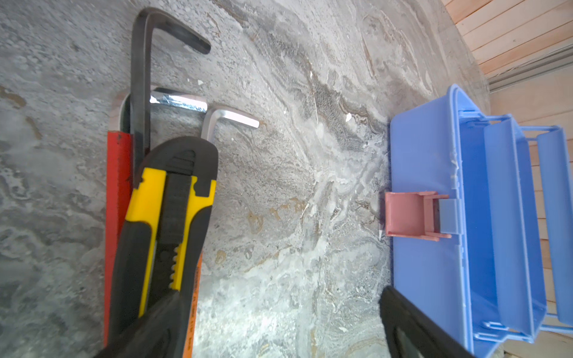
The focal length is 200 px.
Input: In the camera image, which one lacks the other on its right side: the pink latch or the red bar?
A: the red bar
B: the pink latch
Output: B
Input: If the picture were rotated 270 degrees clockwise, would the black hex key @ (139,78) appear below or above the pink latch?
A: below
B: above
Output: A
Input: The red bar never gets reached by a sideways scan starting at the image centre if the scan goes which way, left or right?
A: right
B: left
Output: A
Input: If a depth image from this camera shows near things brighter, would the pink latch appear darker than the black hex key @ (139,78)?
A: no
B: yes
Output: B
